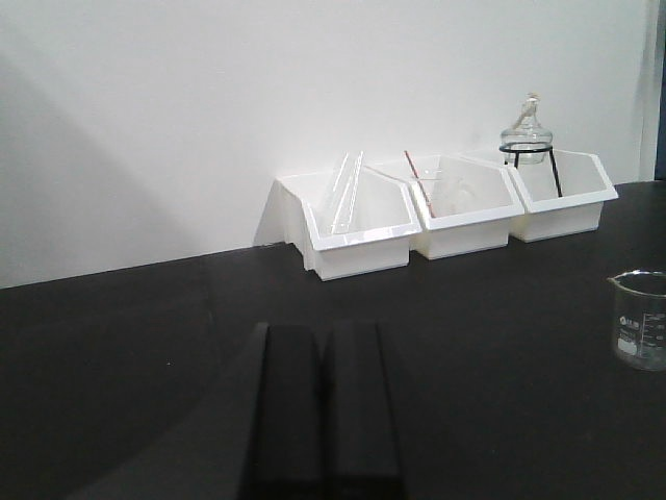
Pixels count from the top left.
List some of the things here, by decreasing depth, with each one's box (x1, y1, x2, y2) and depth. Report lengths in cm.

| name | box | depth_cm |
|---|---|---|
| glass beaker | [417, 169, 476, 218] | 89.0 |
| white plastic bin | [369, 155, 524, 259] | 83.7 |
| white plastic bin | [460, 149, 618, 242] | 80.2 |
| clear glass flask | [501, 93, 553, 165] | 79.8 |
| black ring stand | [498, 143, 563, 198] | 79.4 |
| white plastic bin | [278, 168, 421, 280] | 75.5 |
| glass beaker | [609, 270, 666, 371] | 43.4 |

